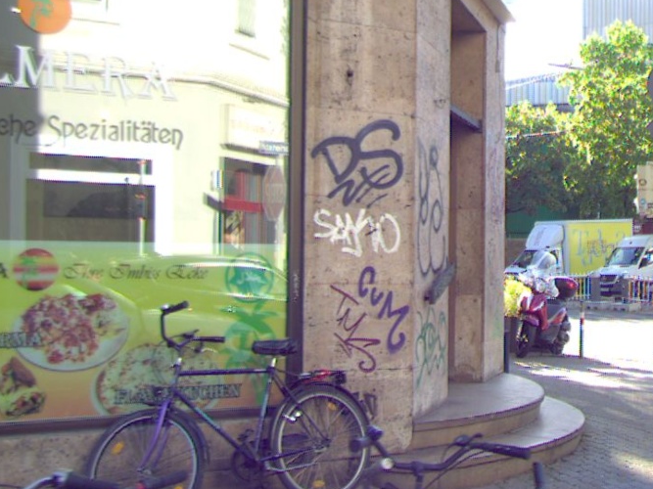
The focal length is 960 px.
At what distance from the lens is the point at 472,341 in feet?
26.8

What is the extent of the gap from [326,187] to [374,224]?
37cm

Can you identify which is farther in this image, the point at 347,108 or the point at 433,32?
the point at 433,32

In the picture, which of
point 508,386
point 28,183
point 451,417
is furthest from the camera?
point 28,183

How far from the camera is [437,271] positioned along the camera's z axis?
22.0ft

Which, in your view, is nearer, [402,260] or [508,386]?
[402,260]

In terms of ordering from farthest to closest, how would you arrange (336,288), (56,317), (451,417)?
(451,417) → (336,288) → (56,317)

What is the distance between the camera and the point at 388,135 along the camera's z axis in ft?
19.9

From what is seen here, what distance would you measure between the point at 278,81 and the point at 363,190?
852 mm

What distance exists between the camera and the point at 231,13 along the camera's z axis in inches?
303

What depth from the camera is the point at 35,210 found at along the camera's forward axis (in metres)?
9.93

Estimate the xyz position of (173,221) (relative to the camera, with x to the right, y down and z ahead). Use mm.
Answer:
(-1542, -234, 10413)

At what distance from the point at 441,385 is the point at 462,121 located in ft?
7.10

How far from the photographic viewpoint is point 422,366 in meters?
6.53

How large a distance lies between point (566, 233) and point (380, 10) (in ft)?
128

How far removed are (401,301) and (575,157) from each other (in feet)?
112

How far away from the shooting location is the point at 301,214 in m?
5.88

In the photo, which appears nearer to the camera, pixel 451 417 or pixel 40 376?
pixel 40 376

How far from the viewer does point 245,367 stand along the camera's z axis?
5.58 metres

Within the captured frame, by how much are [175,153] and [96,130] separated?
79 cm

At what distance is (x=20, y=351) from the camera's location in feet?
17.7

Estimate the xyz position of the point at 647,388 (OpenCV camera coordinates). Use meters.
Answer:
(3.36, 1.45, 9.69)

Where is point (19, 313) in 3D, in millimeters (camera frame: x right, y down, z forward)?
(-1605, 357, 5447)
